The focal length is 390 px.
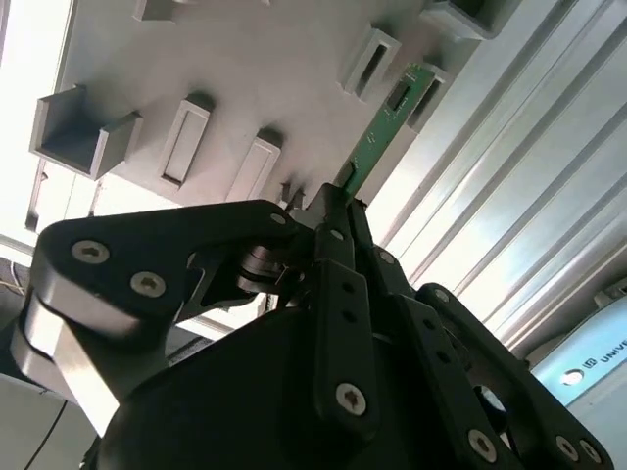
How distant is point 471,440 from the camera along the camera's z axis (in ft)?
0.22

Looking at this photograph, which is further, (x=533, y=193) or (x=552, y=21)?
(x=533, y=193)

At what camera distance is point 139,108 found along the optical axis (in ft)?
0.79

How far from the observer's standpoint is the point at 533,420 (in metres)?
0.09

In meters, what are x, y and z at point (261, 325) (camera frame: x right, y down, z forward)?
(-0.011, 0.020, 0.082)

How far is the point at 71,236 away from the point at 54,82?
22.0 cm

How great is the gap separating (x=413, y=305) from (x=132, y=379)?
0.224 ft

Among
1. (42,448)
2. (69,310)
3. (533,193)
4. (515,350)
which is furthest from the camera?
(42,448)

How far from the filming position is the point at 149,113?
24.1 centimetres

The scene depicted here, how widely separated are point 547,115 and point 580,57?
35mm

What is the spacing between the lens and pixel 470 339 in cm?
11.0

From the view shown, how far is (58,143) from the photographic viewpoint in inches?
8.77

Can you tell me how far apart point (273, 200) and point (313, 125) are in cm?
5.7

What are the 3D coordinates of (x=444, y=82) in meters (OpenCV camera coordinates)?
(0.072, -0.081, 0.210)

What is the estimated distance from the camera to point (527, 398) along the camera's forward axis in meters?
0.09

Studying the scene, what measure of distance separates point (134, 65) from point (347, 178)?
155 mm

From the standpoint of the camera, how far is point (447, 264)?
304 mm

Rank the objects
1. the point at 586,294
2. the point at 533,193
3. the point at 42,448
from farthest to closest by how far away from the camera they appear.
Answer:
the point at 42,448
the point at 586,294
the point at 533,193

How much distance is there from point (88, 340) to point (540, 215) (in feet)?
0.98

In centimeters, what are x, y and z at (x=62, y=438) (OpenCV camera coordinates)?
(-69.0, 57.0, 105.9)

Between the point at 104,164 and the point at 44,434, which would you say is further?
the point at 44,434

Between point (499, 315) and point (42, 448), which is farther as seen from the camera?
point (42, 448)

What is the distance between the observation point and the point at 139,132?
0.812 ft
